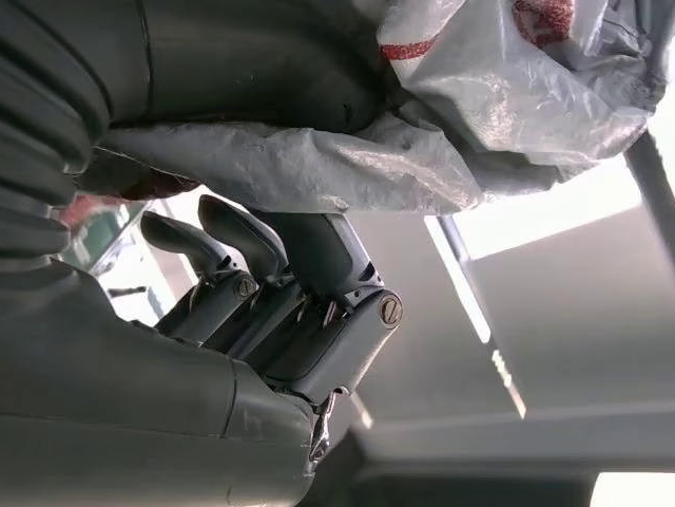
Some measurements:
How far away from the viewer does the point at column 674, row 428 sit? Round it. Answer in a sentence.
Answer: From the lens, the point at column 674, row 428 is about 5 feet away.
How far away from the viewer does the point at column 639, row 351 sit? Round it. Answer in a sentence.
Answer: From the lens, the point at column 639, row 351 is about 5 feet away.
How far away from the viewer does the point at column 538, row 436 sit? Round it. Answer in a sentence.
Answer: From the lens, the point at column 538, row 436 is about 6 feet away.
